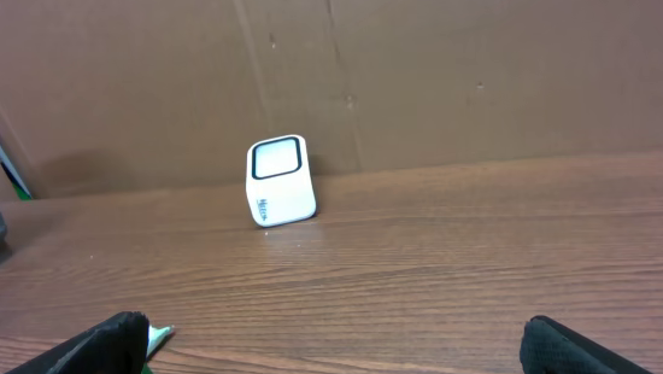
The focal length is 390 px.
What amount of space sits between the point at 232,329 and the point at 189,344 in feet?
0.134

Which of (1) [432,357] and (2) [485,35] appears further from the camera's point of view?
(2) [485,35]

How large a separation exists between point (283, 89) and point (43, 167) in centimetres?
63.2

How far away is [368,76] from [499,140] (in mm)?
215

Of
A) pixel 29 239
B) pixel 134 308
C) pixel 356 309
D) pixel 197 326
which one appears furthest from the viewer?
pixel 29 239

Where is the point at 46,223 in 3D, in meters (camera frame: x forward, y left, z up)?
(0.740, 0.540, -0.070)

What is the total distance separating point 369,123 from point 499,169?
0.205 meters

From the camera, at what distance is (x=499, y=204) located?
1.554ft

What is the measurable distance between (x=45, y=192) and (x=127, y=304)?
0.654 m

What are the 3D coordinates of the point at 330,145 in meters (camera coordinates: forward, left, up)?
(0.653, 0.001, 0.069)

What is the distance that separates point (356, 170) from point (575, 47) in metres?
0.352

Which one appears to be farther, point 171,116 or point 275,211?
point 171,116

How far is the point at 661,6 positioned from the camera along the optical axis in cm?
45.0

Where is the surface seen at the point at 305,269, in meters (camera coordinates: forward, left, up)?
(0.438, 0.029, -0.092)

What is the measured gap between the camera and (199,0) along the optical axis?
23.67 inches

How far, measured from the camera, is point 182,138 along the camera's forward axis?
0.731 metres

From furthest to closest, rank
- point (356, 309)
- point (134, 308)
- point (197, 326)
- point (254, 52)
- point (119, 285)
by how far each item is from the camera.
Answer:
point (254, 52)
point (119, 285)
point (134, 308)
point (197, 326)
point (356, 309)

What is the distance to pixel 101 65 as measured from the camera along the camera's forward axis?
0.710 meters

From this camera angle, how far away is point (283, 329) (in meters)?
0.358

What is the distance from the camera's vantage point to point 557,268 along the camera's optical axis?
1.166 feet

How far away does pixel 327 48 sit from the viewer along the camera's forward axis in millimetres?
580

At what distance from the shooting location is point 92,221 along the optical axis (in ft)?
2.308

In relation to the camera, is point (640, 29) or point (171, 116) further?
point (171, 116)
